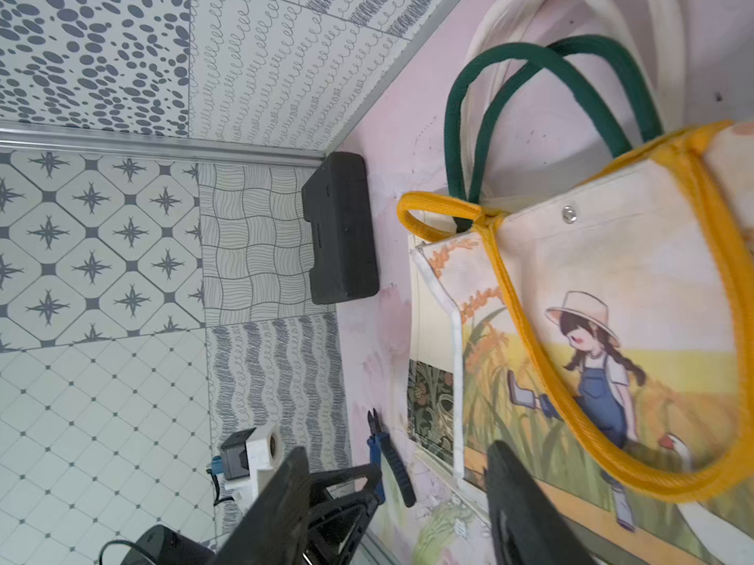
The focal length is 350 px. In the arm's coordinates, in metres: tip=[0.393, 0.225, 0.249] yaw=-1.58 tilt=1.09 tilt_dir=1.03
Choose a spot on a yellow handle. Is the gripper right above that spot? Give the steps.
Yellow handle: pixel (674, 151)
Spot straight below the gripper: (685, 367)
Offset right in the image ≈ 0.006 m (measured in the arm's xy plane; from this camera angle, the point appears left of the landing spot)
Offset up in the image ≈ 0.099 m
Image right, in the arm's axes = (cos(yaw), sin(yaw)) = (cos(-1.58), sin(-1.58)) = (-0.009, -1.000)
Image up, in the arm's axes = (-sin(yaw), cos(yaw)) = (1.000, -0.009)
Move = offset right × image right + offset up × image up = 0.006 × (-0.009, -1.000) + 0.099 × (1.000, -0.009) = (0.099, -0.007) m
Target = tip + move = (0.393, 0.225) + (0.099, -0.007) = (0.492, 0.218) m
Length of the move = √(0.099² + (-0.007)²) = 0.099 m
Lined up (within 0.02 m)? 0.099 ≥ 0.02, so no
